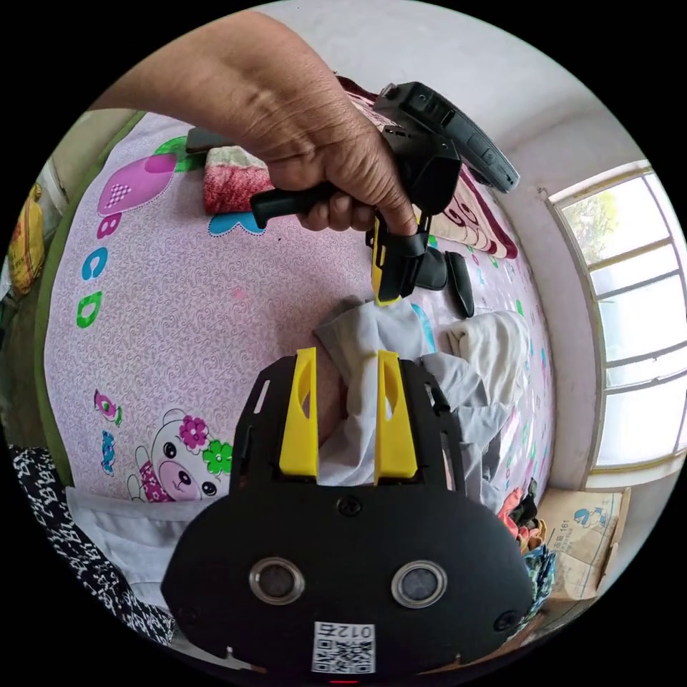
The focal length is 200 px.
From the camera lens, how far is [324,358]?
24.6 cm

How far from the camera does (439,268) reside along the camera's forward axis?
36.0cm

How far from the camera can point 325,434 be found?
22.7cm
